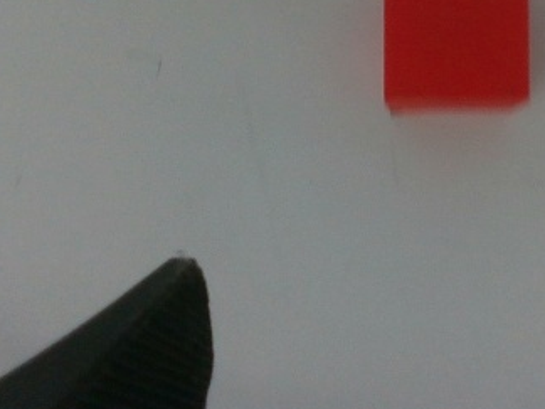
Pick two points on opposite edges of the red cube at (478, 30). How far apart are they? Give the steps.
True span ~ 4.8 cm
Opposite edges: (386, 32), (529, 30)
Span in the image = sqrt((529 - 386)**2 + (32 - 30)**2) = 143 px
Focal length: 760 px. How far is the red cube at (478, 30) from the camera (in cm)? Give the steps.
Depth = focal length * true span / span in the image = 760 * 4.8 / 143 = 25.5 cm
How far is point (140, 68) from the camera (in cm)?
31.0
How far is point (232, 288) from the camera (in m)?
0.302
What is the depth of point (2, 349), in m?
0.301
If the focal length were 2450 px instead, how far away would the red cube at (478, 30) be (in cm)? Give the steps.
Depth = focal length * true span / span in the image = 2450 * 4.8 / 143 = 82.2 cm
